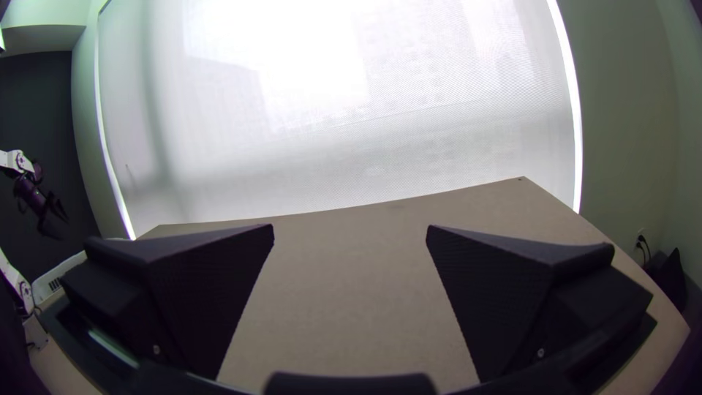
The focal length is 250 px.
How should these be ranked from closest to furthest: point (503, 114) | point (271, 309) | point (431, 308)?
point (431, 308) < point (271, 309) < point (503, 114)

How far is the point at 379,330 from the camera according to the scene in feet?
0.710

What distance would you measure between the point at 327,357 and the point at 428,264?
17.9 centimetres

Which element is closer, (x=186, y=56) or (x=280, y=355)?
(x=280, y=355)

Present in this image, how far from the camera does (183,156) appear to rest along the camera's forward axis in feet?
2.391

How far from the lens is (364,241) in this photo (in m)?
0.414

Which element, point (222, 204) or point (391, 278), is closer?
point (391, 278)

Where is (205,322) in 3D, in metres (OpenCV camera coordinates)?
(-0.043, 0.045, 0.054)

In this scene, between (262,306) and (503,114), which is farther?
(503,114)

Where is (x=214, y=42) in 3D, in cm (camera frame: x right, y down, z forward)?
(-42.0, -38.5, 61.7)

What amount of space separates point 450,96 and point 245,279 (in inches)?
23.99

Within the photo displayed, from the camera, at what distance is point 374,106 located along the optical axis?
23.87 inches

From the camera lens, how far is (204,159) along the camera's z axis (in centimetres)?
71.7

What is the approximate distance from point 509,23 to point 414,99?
0.361 metres

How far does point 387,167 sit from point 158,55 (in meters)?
0.906

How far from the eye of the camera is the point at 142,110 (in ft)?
2.344

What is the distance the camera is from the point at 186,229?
25.92 inches

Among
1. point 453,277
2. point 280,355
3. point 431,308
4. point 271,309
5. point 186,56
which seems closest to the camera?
point 453,277

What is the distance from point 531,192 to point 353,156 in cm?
43.4

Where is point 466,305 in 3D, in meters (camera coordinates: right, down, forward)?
(0.039, 0.047, 0.071)

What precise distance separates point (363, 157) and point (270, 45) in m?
0.395

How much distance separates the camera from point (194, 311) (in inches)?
1.99

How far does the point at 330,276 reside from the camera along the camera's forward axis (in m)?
0.331
